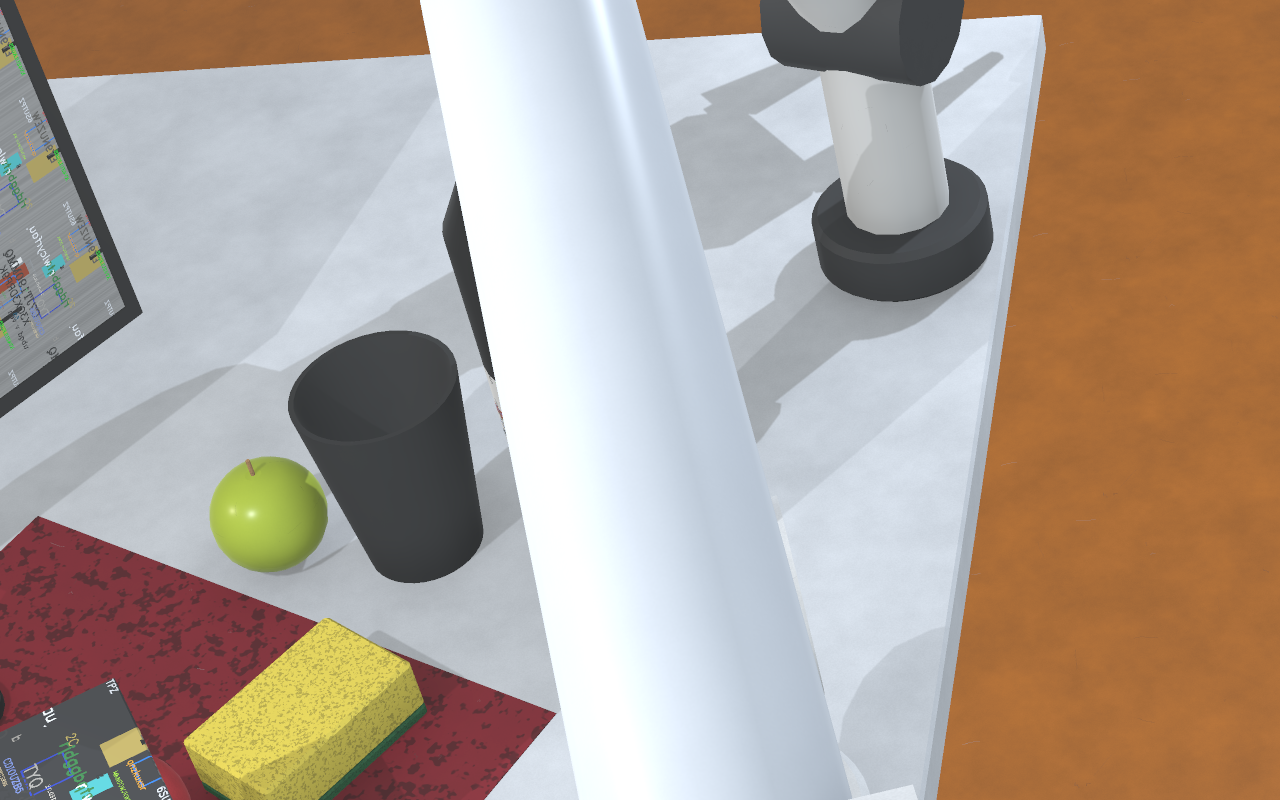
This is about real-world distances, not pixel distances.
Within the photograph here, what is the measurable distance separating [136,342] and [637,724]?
106.3cm

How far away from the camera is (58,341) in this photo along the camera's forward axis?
1477mm

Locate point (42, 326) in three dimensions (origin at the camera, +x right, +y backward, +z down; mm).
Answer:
(-323, -1466, -40)

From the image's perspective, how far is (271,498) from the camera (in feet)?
4.744

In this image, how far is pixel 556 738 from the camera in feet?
4.412

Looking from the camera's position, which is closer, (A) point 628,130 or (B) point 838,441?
(A) point 628,130

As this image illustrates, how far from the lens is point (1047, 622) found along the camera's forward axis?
7.791 ft

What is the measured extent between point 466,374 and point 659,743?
3.071ft

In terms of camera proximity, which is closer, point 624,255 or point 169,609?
point 624,255

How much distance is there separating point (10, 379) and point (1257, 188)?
5.404ft

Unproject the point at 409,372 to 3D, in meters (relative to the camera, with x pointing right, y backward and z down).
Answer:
(-0.123, -1.448, -0.015)

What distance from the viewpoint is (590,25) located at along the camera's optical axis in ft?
2.667

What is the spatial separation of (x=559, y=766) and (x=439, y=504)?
166mm

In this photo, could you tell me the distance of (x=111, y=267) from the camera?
1.487 meters

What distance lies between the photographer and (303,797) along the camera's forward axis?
52.21 inches

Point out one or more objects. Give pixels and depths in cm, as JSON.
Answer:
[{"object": "sponge", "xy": [308, 720], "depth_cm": 133.7}]

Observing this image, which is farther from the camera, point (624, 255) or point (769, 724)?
point (624, 255)

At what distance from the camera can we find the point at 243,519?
4.741ft
